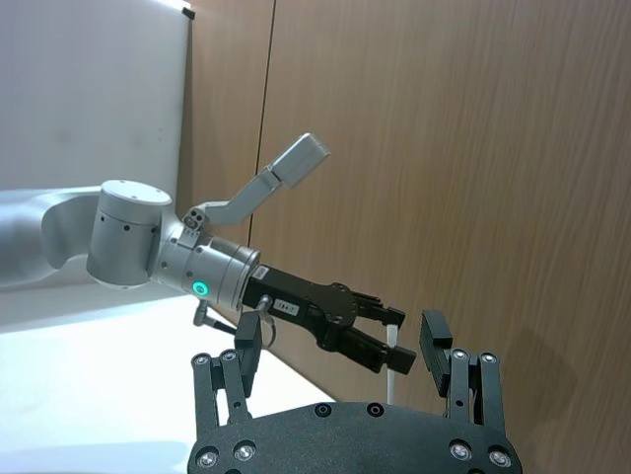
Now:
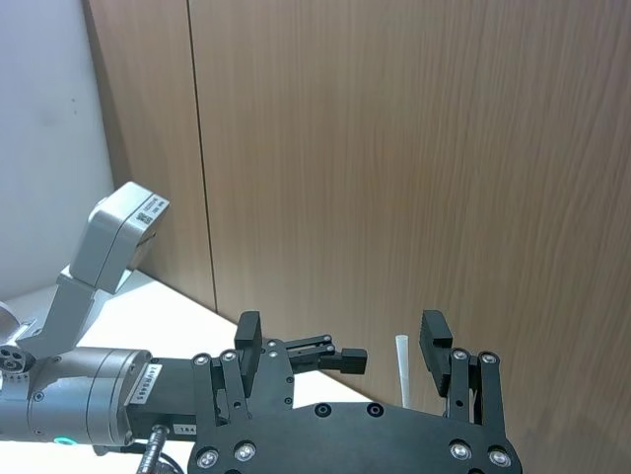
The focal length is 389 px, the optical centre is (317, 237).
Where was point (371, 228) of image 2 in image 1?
[387, 256]
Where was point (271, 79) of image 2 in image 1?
[323, 125]
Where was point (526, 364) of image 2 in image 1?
[512, 396]
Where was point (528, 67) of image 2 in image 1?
[527, 127]
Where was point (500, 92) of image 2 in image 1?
[504, 145]
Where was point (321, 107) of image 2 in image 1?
[360, 149]
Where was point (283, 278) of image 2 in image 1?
hidden
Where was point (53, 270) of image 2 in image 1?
hidden
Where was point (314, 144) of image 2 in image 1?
[349, 180]
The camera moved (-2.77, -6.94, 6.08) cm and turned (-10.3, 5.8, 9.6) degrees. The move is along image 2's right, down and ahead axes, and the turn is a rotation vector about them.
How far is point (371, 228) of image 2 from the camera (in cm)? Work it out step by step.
In image 1: (387, 256)
Lens distortion: small
Without the rotation = (387, 256) rotated by (10.3, -5.8, -9.6) degrees = (344, 178)
Parallax in y = 178 - 228 = -50 px
Pixels from centre = 178 - 237 = -59 px
Depth = (focal length * move down - pixels from centre * move ahead) / parallax = (389 * (-6.94) - (-59) * 6.08) / (-50) = (-2699.66 - (-358.72)) / (-50) = -2340.94 / (-50) = 46.8 cm
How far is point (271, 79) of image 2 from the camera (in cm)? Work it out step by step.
In image 1: (323, 125)
Lens distortion: small
Without the rotation = (323, 125) rotated by (10.3, -5.8, -9.6) degrees = (256, 48)
Parallax in y = 48 - 79 = -31 px
Pixels from centre = 48 - 237 = -189 px
Depth = (focal length * move down - pixels from centre * move ahead) / parallax = (389 * (-6.94) - (-189) * 6.08) / (-31) = (-2699.66 - (-1149.12)) / (-31) = -1550.54 / (-31) = 50.0 cm
